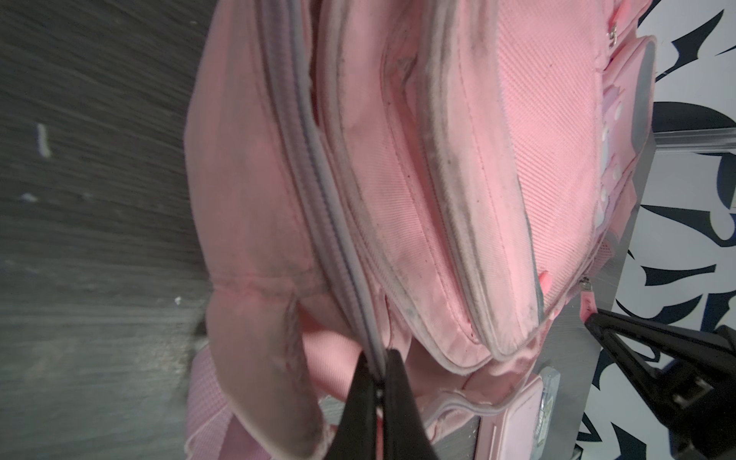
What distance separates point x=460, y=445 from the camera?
279 mm
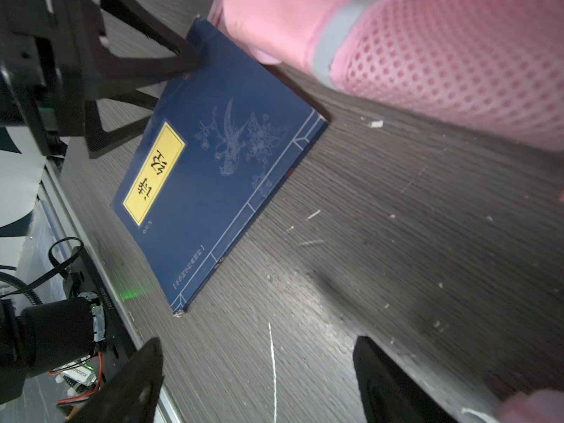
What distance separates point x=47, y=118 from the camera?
116 mm
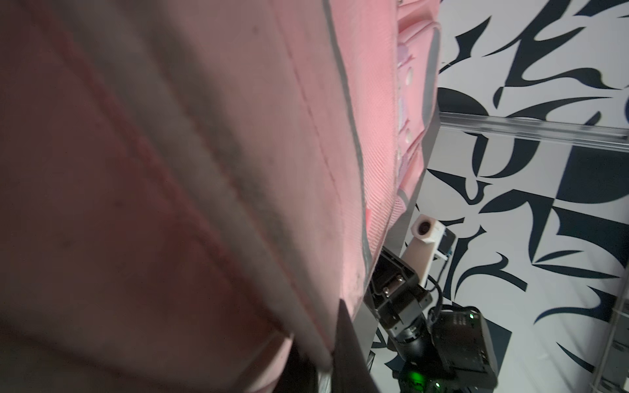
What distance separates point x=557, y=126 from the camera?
541 mm
